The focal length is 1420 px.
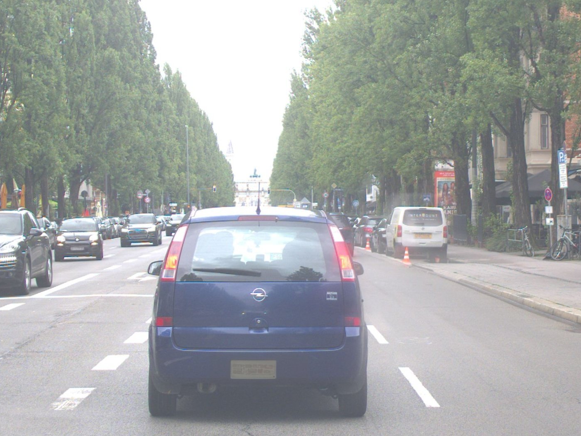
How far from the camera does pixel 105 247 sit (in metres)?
48.7

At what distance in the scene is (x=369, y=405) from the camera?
10.2 metres

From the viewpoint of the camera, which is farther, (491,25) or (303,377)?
(491,25)

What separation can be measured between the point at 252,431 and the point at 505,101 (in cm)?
3828

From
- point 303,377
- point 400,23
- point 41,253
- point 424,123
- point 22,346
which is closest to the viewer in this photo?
point 303,377

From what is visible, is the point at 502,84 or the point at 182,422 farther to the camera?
the point at 502,84

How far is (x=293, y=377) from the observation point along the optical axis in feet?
32.6

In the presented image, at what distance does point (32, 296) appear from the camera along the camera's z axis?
26.4 m

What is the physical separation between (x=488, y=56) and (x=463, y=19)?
11.0 metres

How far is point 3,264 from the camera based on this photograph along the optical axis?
26996 mm

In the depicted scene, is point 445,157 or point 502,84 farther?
point 445,157

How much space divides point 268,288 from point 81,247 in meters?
38.9

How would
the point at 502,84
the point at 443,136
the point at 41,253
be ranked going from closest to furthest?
the point at 41,253
the point at 502,84
the point at 443,136

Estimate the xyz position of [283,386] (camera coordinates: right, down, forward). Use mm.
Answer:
(-53, 1174, 9915)

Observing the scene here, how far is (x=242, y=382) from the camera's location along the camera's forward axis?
9.92 meters

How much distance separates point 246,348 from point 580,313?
1265cm

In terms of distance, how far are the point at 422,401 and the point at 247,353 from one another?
259cm

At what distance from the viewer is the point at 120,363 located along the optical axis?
48.8 feet

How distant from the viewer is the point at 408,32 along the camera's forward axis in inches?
2449

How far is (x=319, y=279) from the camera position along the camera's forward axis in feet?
32.8

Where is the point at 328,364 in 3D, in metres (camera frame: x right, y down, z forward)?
(0.27, 1.02, 9.94)

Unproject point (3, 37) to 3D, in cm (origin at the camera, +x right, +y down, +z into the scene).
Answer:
(-1591, -999, 7861)

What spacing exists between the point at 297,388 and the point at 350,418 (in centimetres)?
73
